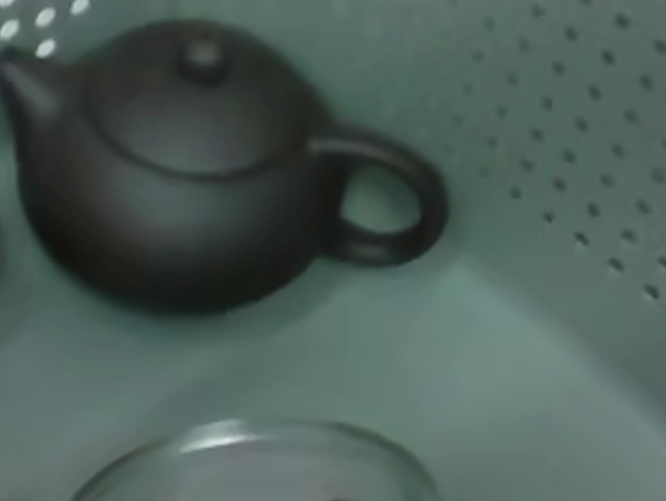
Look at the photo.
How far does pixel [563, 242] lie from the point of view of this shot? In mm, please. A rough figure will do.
About 377 mm.
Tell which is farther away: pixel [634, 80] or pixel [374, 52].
Pixel [374, 52].
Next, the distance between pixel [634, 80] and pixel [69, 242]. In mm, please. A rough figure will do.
About 137 mm.
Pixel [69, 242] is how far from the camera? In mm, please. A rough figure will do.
About 369 mm.
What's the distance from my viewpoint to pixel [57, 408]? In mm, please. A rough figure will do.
About 361 mm.
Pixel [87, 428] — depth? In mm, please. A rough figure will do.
About 358 mm.
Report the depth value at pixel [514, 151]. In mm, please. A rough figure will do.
About 374 mm.
